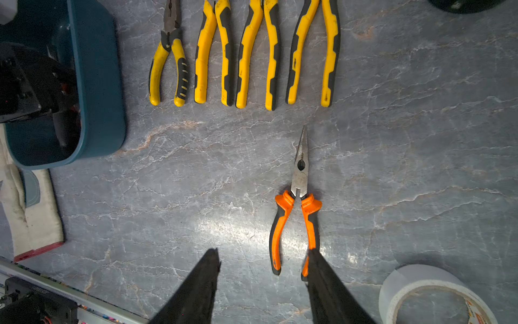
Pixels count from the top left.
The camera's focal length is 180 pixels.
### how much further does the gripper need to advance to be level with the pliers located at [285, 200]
10.4 centimetres

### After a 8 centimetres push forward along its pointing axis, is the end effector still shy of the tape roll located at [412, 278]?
no

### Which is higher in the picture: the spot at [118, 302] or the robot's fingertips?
the robot's fingertips

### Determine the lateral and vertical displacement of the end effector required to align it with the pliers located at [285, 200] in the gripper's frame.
right 2.7 centimetres and down 4.7 centimetres

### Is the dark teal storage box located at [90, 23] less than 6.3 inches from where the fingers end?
no

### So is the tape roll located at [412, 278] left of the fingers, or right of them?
right

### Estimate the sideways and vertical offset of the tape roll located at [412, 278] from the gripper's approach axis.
right 14.9 centimetres and down 9.1 centimetres

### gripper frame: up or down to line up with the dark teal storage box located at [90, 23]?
up

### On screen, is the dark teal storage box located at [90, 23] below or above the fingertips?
above

